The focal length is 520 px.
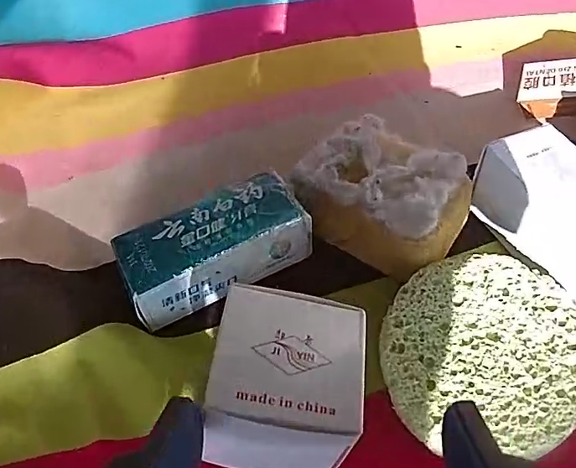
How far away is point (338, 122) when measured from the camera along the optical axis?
252 millimetres

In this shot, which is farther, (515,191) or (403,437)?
(515,191)

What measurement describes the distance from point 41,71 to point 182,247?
0.165m

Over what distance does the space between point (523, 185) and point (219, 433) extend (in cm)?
13.3

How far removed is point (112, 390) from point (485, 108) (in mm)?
224

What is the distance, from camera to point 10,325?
7.31 inches

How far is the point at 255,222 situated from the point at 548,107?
0.540ft

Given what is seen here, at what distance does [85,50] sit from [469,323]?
0.256 meters

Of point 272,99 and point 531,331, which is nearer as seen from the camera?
point 531,331

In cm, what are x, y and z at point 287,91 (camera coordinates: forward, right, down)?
(27.1, -0.1, -7.6)

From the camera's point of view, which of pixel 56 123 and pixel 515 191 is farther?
pixel 56 123

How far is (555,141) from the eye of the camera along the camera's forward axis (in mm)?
186

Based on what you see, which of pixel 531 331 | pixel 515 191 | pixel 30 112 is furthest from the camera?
pixel 30 112

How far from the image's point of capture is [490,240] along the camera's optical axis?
0.201 meters

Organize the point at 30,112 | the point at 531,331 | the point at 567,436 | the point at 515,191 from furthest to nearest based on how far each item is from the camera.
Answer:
the point at 30,112 > the point at 515,191 > the point at 531,331 > the point at 567,436

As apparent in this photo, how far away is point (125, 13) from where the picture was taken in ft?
0.957

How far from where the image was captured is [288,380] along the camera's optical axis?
0.121 meters

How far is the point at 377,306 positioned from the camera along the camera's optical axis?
0.185 m

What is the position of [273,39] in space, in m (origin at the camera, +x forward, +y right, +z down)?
(0.298, -0.010, -0.117)

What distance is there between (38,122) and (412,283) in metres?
0.207

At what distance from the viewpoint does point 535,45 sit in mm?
302

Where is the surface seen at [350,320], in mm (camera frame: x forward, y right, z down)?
(136, 17, 23)

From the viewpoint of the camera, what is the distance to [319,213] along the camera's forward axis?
0.191m
